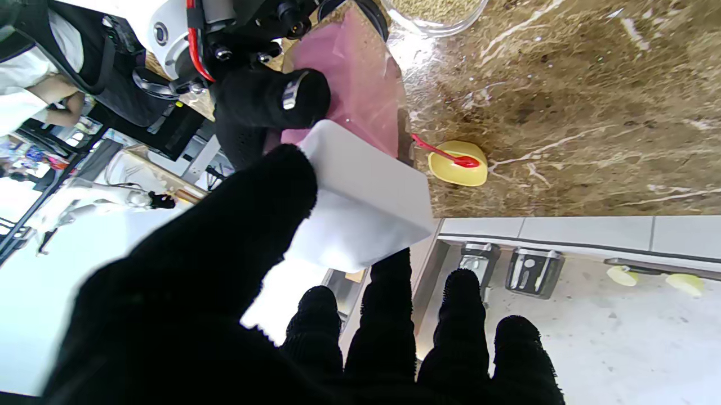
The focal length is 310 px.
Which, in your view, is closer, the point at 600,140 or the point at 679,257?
the point at 600,140

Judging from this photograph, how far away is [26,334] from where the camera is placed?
2.73 meters

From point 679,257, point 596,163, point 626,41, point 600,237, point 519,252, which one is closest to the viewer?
point 626,41

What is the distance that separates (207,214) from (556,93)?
0.40 meters

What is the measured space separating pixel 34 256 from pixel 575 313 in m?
3.85

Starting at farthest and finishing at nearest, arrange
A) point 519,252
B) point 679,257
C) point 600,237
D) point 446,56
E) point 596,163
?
1. point 519,252
2. point 600,237
3. point 679,257
4. point 596,163
5. point 446,56

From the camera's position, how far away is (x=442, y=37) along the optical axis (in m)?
0.34

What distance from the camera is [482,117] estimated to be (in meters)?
0.42

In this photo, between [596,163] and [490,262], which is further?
[490,262]

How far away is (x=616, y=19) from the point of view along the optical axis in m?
0.26

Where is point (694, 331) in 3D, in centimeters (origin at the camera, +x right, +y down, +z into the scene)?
(49.2, 18.6, 44.7)

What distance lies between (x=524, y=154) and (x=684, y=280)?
345 millimetres

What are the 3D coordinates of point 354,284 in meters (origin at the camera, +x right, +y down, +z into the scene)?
(-0.037, 0.271, 1.074)

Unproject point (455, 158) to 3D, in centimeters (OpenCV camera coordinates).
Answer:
(14.0, -7.5, 47.5)

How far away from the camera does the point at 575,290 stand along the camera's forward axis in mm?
585

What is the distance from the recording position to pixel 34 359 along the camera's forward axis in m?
2.81

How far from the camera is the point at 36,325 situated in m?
2.75

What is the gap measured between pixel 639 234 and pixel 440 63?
1.632 ft

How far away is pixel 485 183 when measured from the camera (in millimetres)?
569

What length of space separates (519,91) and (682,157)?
212 millimetres

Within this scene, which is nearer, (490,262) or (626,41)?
(626,41)

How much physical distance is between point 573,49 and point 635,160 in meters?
0.20

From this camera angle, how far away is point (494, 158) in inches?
19.35
